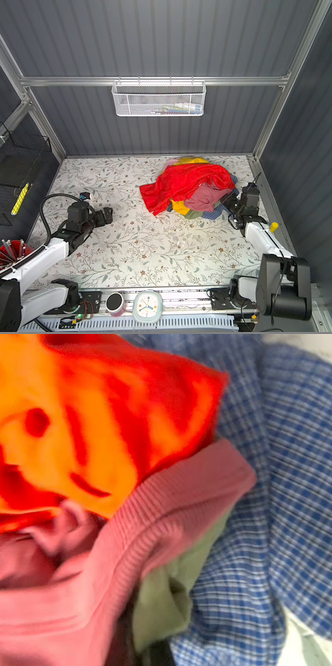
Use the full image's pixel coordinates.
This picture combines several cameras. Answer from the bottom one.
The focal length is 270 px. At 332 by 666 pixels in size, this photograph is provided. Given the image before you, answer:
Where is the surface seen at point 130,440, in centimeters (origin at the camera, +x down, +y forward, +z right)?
(-2.0, 9.4, -1.3)

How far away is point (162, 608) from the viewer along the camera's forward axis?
9.0 centimetres

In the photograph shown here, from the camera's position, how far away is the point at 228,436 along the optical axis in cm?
15.1

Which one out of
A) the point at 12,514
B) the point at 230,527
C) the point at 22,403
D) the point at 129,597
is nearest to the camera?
the point at 129,597

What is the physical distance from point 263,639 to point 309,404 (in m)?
0.126

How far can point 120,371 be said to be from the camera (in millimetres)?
89

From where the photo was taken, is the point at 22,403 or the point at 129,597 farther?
the point at 22,403

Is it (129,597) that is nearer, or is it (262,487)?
(129,597)

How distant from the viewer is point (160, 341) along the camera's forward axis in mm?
168

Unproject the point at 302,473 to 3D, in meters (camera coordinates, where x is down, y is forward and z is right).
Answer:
(-0.014, 0.144, 0.069)

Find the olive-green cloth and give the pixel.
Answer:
(165, 596)

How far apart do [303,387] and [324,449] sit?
3.4 centimetres

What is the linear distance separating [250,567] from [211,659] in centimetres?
6.5

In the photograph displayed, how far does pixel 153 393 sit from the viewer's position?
9.4 cm

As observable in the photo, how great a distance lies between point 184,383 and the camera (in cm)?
10.0

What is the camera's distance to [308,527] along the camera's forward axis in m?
0.142

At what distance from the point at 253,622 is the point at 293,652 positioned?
0.103 ft

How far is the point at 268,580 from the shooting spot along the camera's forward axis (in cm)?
16.0
